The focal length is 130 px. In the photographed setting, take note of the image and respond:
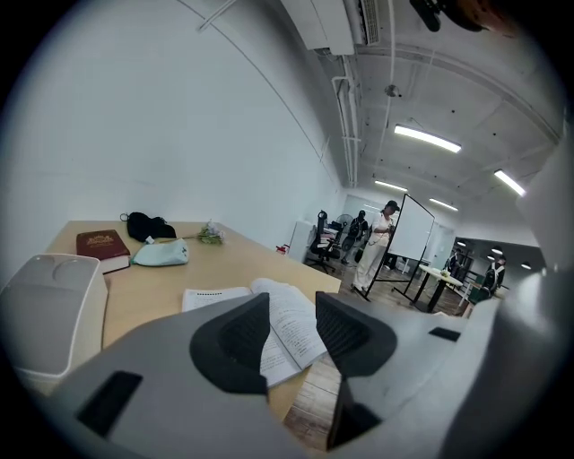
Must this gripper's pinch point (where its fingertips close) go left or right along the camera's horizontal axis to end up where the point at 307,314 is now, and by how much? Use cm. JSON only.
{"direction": "right", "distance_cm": 3.7}

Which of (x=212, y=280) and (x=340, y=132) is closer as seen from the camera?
(x=212, y=280)

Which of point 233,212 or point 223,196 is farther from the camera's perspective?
point 233,212

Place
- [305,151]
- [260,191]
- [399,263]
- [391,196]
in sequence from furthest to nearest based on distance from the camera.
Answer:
[391,196]
[399,263]
[305,151]
[260,191]

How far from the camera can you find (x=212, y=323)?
0.06 metres

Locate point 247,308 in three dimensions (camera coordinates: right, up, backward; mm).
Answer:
(-28, -54, -79)

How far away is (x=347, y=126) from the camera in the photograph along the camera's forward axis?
6.704 ft

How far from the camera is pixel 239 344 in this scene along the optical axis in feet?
0.22

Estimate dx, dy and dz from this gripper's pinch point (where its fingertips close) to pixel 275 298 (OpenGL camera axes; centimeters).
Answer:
(-4.4, -13.2, -22.1)

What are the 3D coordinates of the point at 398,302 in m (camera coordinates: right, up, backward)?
(1.996, -1.369, -1.884)

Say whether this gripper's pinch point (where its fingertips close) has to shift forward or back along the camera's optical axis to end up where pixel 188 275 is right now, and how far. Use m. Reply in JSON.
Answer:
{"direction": "forward", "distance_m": 0.236}

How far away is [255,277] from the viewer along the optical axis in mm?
470

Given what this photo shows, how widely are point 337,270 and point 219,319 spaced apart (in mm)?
3046

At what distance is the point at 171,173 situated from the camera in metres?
0.63

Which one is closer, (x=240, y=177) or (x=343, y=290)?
(x=240, y=177)

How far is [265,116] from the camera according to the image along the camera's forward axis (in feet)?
3.55

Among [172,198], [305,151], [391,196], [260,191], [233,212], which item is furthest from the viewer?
[391,196]

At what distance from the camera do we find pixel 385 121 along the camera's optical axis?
5.713 ft

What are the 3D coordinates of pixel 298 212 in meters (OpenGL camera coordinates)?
(0.158, 0.289, -2.417)

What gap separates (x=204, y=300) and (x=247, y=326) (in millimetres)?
280

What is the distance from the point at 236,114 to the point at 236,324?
127.5 centimetres

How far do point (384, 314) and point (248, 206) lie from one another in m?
1.39

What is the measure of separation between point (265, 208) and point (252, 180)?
39.8cm

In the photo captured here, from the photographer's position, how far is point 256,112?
0.97m

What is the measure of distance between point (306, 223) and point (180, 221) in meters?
1.98

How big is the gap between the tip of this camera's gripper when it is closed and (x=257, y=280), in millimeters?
321

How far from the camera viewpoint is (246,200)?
1272mm
